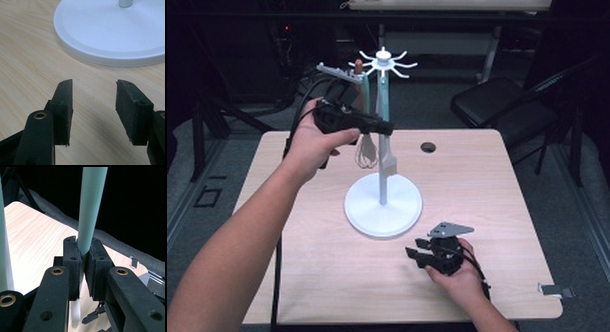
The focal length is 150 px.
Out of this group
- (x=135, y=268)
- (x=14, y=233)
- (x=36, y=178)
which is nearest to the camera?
(x=14, y=233)

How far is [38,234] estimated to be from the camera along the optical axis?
0.525 metres

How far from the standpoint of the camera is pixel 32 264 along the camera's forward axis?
446mm

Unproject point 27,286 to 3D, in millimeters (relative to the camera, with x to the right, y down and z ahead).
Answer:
(-151, 102, 400)

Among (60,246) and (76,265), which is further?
(60,246)

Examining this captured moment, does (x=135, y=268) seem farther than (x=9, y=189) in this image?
No

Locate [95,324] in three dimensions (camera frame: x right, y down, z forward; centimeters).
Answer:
(3.5, 20.0, 39.9)

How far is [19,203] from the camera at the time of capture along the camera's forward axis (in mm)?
593

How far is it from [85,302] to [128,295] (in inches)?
15.32

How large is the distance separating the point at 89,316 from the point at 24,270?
8.77 inches

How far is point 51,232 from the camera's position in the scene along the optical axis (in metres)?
0.552

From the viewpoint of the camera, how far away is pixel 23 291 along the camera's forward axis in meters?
0.388

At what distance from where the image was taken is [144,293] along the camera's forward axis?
6.3cm

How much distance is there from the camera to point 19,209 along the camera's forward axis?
1.884ft

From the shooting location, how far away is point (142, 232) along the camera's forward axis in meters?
1.296

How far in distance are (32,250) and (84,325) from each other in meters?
0.272

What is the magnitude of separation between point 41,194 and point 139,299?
1.470 m

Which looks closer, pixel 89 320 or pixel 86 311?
pixel 89 320

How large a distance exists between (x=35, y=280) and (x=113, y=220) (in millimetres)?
1015

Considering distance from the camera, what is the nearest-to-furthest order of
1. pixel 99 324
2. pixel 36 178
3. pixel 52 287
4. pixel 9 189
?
pixel 52 287, pixel 99 324, pixel 9 189, pixel 36 178

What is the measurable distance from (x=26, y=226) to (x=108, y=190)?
2.506 ft

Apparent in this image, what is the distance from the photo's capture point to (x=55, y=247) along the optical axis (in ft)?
1.680

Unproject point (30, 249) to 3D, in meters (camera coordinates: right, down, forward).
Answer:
(-0.170, 0.001, 0.475)
